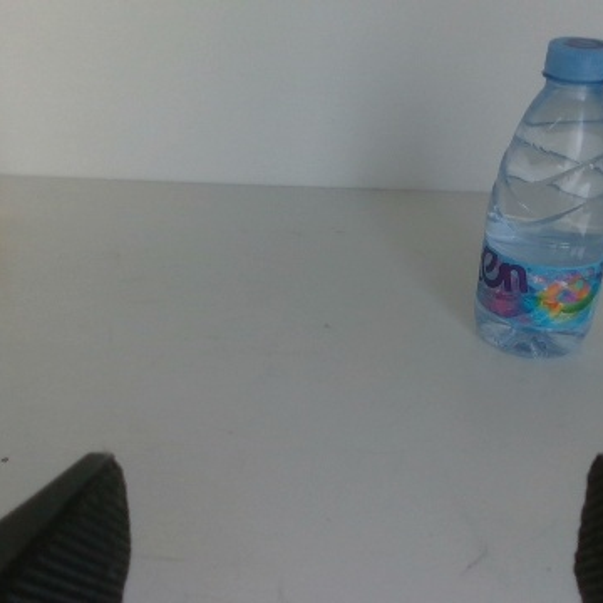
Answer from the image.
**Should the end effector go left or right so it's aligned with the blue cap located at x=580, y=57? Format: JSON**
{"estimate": "right"}

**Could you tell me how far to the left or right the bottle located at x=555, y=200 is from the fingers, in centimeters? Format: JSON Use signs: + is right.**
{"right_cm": 11.1}

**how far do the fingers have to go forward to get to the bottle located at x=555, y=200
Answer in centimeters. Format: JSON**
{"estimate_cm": 27.6}

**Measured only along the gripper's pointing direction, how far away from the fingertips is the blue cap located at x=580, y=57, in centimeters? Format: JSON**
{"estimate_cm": 26.3}

